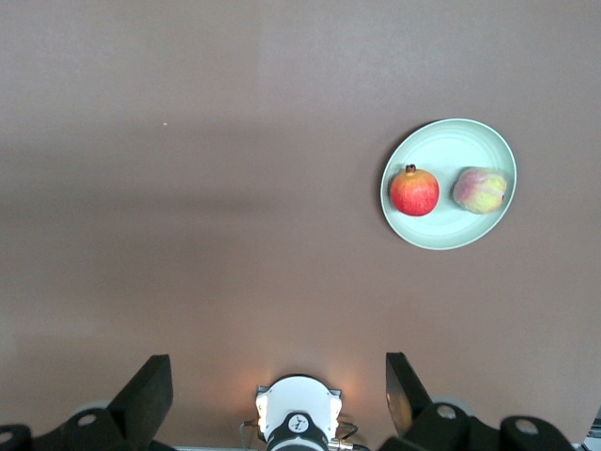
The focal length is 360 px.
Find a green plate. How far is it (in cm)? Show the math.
Location: (449, 146)
Edges: (398, 234), (498, 134)
Apparent size = sqrt((498 - 398)^2 + (234 - 134)^2) = 141 px
True size ≈ 22.5 cm
Depth = focal length * true size / apparent size = 360 * 22.5 / 141 = 57.4 cm
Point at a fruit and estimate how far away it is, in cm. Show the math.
Location: (414, 188)
Edges: (392, 181), (436, 202)
Apparent size = sqrt((436 - 392)^2 + (202 - 181)^2) = 49 px
True size ≈ 7.6 cm
Depth = focal length * true size / apparent size = 360 * 7.6 / 49 = 55.8 cm
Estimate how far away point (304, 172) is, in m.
0.623
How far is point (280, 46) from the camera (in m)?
0.551
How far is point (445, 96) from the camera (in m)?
0.572
